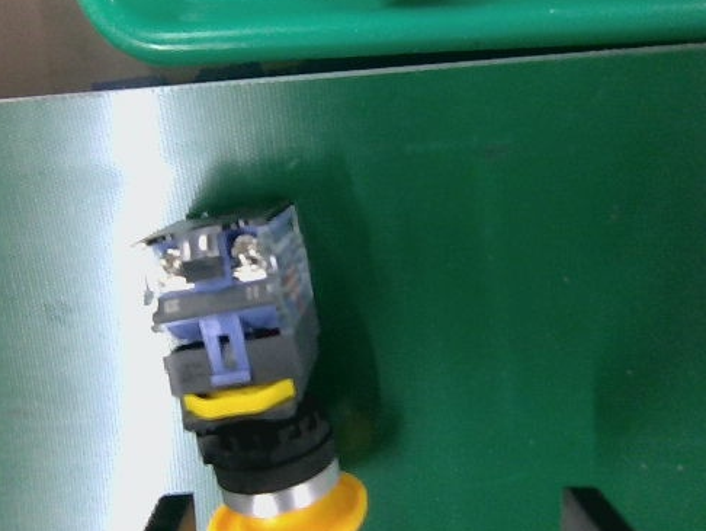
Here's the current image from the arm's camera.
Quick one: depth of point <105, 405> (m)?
About 0.172 m.
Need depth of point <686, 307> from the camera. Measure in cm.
About 15.9 cm.
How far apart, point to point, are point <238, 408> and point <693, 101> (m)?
About 0.119 m.
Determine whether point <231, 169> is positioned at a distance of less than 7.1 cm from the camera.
No.
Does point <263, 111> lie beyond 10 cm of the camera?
Yes.
